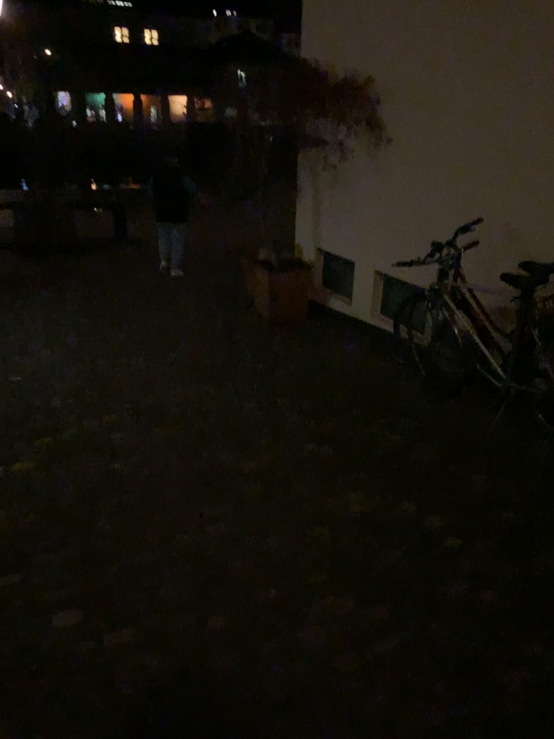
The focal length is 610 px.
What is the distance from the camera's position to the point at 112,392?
13.4 ft

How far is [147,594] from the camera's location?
2.08 meters

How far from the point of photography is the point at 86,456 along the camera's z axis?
314 cm

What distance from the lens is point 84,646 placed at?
6.06 feet

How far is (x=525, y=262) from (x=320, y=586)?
2.13m

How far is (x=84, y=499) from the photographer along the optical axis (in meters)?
2.71

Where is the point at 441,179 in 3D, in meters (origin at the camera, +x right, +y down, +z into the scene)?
(1.18, -1.30, 4.37)

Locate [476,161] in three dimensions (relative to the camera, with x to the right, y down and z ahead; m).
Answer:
(1.32, -1.31, 4.03)

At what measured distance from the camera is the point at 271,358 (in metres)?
4.96

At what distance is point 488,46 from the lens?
3824 millimetres

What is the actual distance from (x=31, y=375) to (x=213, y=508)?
2286 millimetres

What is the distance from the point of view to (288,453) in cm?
322

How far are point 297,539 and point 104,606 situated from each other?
78 cm

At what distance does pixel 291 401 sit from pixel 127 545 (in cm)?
181

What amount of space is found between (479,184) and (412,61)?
1.24 m

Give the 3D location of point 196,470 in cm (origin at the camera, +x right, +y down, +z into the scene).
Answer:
(-39, 54, 301)

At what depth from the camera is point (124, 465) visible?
3.06 metres

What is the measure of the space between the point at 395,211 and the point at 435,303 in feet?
4.00
